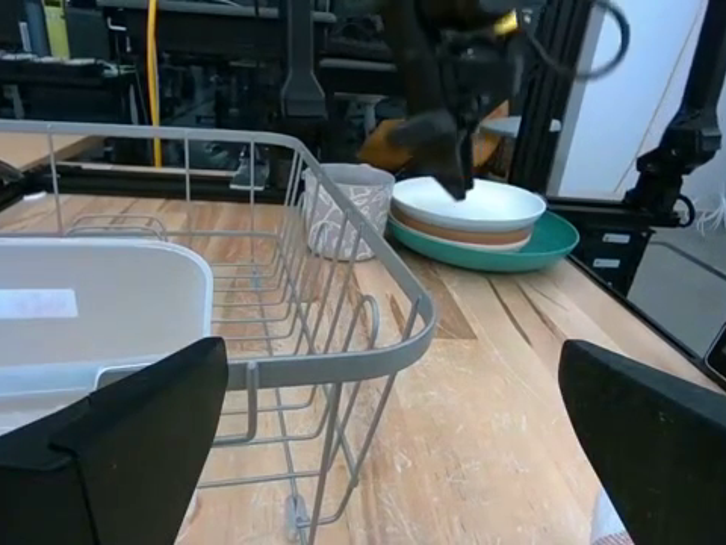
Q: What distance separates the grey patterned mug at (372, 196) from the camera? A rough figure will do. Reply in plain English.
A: Roughly 54cm from the viewpoint.
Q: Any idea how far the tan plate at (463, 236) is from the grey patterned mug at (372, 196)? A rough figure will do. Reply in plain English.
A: It's about 12cm.
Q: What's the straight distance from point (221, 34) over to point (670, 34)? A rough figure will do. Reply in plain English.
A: Best guess: 273cm.
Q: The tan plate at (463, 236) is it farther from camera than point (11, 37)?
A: nope
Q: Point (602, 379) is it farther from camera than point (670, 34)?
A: nope
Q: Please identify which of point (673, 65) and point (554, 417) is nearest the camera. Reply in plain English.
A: Going with point (554, 417).
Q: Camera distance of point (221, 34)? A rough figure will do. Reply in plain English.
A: 97cm or so.
